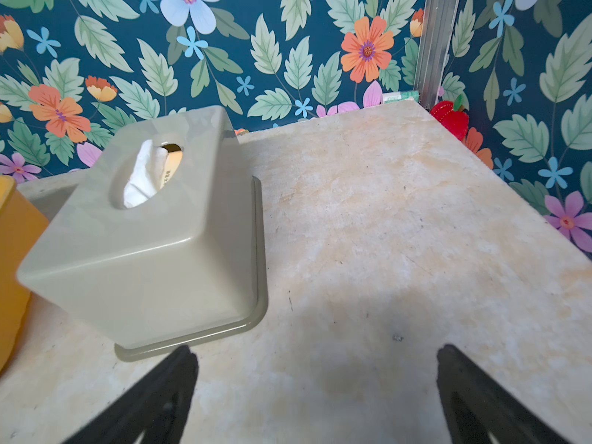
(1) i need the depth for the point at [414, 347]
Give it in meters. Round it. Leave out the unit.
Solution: 0.18
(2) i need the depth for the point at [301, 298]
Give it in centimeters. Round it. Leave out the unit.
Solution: 22
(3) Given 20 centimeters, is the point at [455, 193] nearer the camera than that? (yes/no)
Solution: no
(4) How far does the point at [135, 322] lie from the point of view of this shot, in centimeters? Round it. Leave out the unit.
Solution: 18
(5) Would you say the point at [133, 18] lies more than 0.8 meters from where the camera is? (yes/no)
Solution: no
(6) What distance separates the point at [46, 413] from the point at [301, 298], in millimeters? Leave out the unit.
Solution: 203
